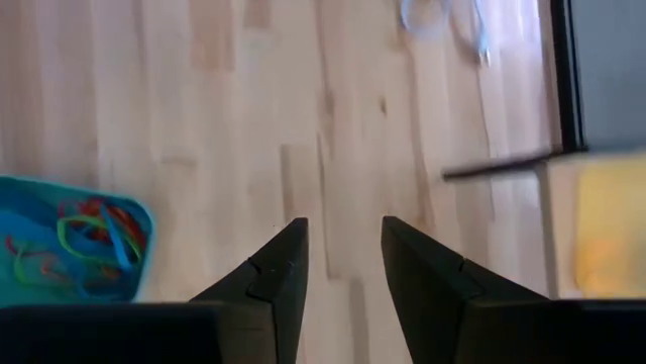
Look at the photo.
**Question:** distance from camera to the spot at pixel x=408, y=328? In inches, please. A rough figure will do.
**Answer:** It's roughly 3 in from the lens.

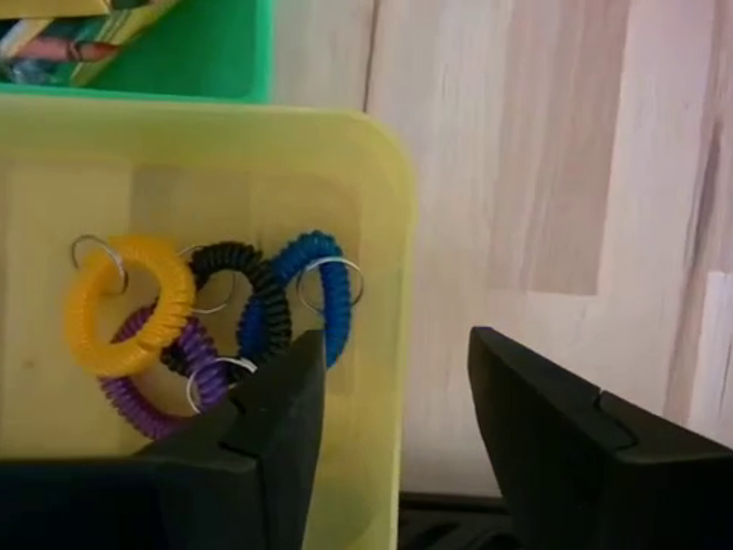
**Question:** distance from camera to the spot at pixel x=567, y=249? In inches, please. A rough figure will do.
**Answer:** It's roughly 8 in from the lens.

